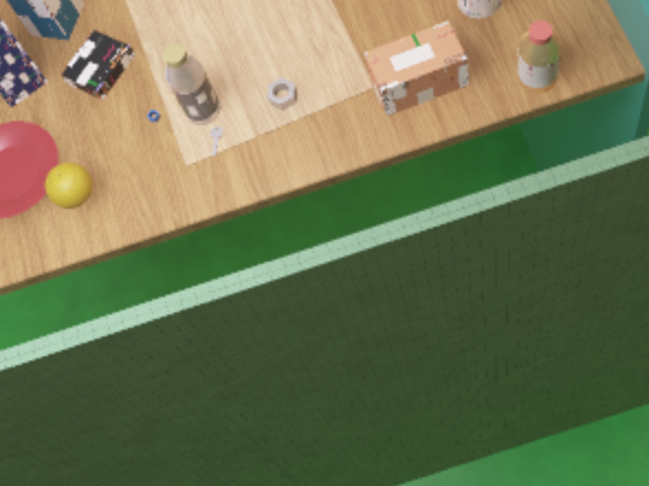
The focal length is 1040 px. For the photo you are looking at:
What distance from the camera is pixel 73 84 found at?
1555 millimetres

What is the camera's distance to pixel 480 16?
4.899ft

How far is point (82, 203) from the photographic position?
1.461 m

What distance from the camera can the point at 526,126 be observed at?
2.351 meters

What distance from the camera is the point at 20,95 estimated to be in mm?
1560

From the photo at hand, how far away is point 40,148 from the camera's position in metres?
1.521

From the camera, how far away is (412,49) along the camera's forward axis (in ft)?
4.631

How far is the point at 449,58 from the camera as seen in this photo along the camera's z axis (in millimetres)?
1398

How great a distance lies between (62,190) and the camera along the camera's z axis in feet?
4.707

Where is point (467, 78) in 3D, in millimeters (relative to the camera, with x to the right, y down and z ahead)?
(199, -230, 1442)
